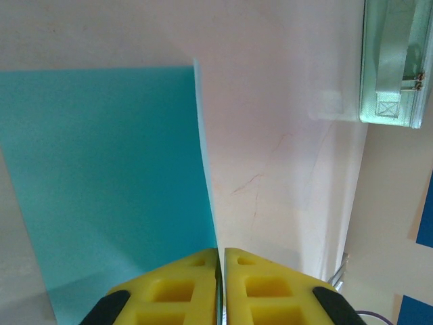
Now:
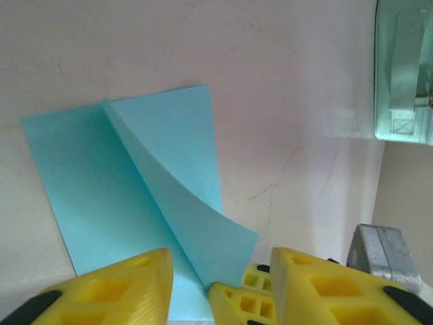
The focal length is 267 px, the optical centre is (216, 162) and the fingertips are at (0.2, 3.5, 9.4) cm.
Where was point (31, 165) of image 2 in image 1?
out of view
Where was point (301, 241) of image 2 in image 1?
[285, 233]
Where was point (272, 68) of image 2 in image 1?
[259, 43]
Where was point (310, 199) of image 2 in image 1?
[297, 187]
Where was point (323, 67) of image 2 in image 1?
[312, 44]
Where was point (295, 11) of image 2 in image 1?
out of view
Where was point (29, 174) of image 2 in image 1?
out of view
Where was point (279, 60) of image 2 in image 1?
[266, 35]
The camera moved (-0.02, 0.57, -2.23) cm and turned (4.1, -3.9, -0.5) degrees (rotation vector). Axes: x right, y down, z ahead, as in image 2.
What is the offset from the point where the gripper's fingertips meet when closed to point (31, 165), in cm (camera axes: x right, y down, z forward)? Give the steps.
In image 1: out of view, so can't triangulate
Depth ≈ 10.3 cm
Right of the camera ≈ -7.3 cm
Down from the camera ≈ 0.1 cm
From the fingertips = (right, down, depth) − fingertips = (-7.3, 0.1, 10.3) − (0.2, 3.5, 9.4) = (-7.5, -3.4, 0.9) cm
Between the fingers? no
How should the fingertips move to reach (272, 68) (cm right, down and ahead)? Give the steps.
In image 1: (259, 43)
Lens distortion: small
Without the rotation = (259, 43) rotated by (-4.1, 3.9, 0.5) degrees = (277, 64)
Shift in x = 277 − 272 = 5 px, too small to triangulate
Depth ≈ 21.6 cm
Right of the camera = (x − centre x) × depth / focal length = (272 − 216) × 21.6 / 267 = 4.5 cm
Down from the camera = (y − centre y) × depth / focal length = (68 − 162) × 21.6 / 267 = -7.6 cm
From the fingertips = (right, down, depth) − fingertips = (4.5, -7.6, 21.6) − (0.2, 3.5, 9.4) = (4.3, -11.1, 12.2) cm
Between the fingers? no
